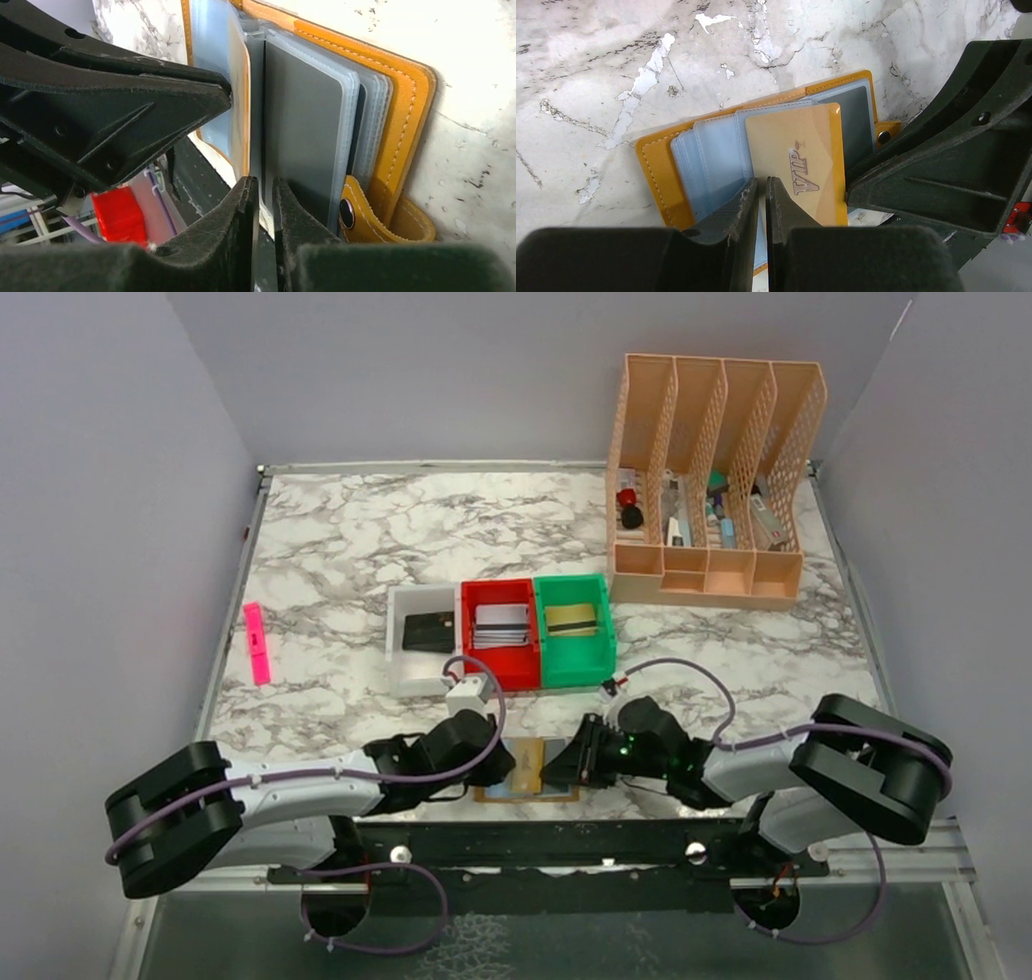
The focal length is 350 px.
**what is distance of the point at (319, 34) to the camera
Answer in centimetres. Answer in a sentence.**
Its depth is about 11.6 cm.

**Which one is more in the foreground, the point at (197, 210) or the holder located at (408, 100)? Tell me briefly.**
the holder located at (408, 100)

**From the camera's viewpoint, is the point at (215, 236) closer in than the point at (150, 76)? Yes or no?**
yes

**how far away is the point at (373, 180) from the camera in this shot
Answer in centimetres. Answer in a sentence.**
The point at (373, 180) sits about 11.1 cm away.

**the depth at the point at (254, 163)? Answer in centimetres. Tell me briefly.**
16.5 cm.

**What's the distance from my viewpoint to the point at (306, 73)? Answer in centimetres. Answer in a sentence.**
It's roughly 11.4 cm from the lens.

